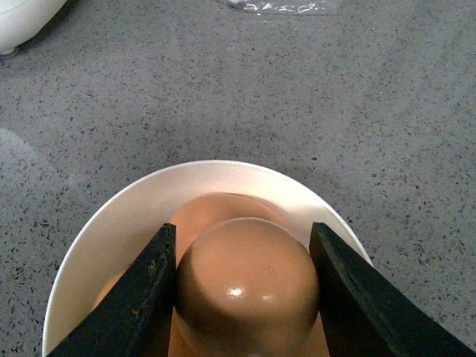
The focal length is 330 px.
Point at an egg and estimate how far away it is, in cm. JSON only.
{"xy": [246, 300], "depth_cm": 7.8}
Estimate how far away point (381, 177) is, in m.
0.195
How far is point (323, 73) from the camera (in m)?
0.244
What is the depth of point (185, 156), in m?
0.201
